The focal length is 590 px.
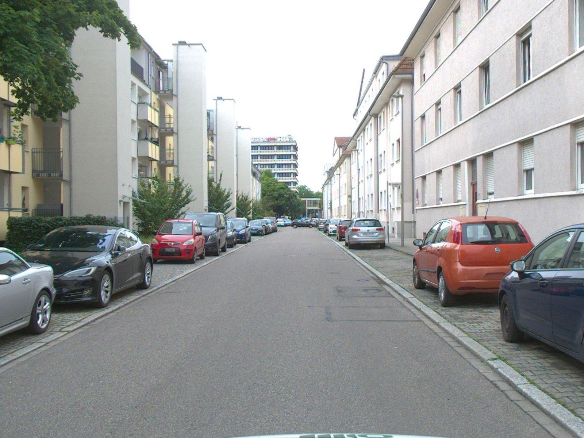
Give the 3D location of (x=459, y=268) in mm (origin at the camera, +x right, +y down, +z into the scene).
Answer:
(2761, 771, 9626)

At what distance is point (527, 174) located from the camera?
663 inches

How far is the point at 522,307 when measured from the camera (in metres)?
6.72

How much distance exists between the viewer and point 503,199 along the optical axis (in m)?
18.1

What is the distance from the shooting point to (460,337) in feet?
24.9

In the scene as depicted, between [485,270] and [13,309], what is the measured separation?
23.0 ft

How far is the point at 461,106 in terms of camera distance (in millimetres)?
22703

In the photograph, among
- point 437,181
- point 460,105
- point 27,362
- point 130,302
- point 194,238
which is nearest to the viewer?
point 27,362

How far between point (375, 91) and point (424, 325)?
44600 millimetres

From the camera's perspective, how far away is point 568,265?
5.73 m

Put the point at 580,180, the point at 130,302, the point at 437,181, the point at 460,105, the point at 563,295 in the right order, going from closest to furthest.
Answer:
the point at 563,295 < the point at 130,302 < the point at 580,180 < the point at 460,105 < the point at 437,181

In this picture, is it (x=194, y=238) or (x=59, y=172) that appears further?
(x=59, y=172)

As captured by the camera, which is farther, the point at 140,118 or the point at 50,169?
the point at 140,118

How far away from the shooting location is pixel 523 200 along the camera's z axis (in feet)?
54.2

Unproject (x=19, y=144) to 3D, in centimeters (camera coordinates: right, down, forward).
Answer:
(-1172, -306, 2586)

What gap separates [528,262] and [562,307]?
107cm

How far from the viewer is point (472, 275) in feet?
31.2

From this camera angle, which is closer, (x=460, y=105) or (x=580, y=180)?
(x=580, y=180)

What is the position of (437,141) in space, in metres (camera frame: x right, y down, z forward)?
(6.73, -3.43, 27.01)

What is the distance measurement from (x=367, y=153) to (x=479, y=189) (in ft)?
116

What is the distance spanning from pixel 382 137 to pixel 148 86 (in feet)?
65.9

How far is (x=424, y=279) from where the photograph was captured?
1211 cm

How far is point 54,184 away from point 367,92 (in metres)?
34.0
